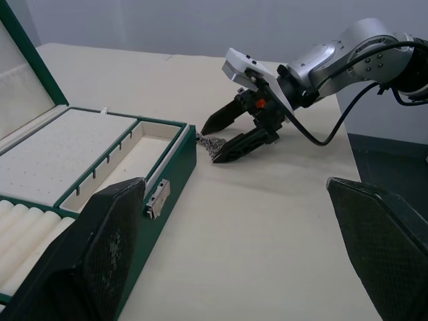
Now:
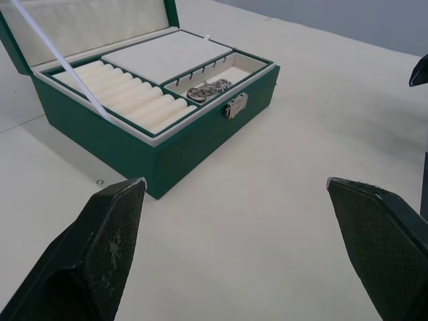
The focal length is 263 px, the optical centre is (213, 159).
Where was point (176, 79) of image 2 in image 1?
[76, 188]
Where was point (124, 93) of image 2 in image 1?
[0, 239]
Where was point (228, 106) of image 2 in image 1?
[149, 208]
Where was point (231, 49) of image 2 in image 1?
[135, 119]
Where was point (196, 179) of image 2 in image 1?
[136, 310]
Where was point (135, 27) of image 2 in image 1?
[7, 123]
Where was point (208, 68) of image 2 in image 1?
[113, 154]
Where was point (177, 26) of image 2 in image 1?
[65, 103]
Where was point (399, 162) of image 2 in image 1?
hidden
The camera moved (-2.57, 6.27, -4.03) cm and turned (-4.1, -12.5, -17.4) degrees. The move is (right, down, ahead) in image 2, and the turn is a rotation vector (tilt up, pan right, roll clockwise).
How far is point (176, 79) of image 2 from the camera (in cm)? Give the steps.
In image 1: (76, 188)
Lens distortion: small
With the camera's turn undone = (76, 188) rotated by (4.1, 12.5, 17.4) degrees = (142, 137)
Disparity in y = 137 − 79 = 58 px
Pixels from centre = 137 − 159 = -22 px
Depth = (focal length × move down − pixels from centre × move ahead) ÷ disparity = (263 × 6.27 − (-22) × (-4.03)) ÷ 58 = (1649.01 − 88.66) ÷ 58 = 1560.35 ÷ 58 = 26.9 cm
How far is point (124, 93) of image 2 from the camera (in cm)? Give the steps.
In image 1: (0, 239)
Lens distortion: small
With the camera's turn undone = (0, 239) rotated by (4.1, 12.5, 17.4) degrees = (74, 160)
Disparity in y = 160 − 93 = 67 px
Pixels from centre = 160 − 159 = 1 px
Depth = (focal length × move down − pixels from centre × move ahead) ÷ disparity = (263 × 6.27 − 1 × (-4.03)) ÷ 67 = (1649.01 − (-4.03)) ÷ 67 = 1653.04 ÷ 67 = 24.7 cm
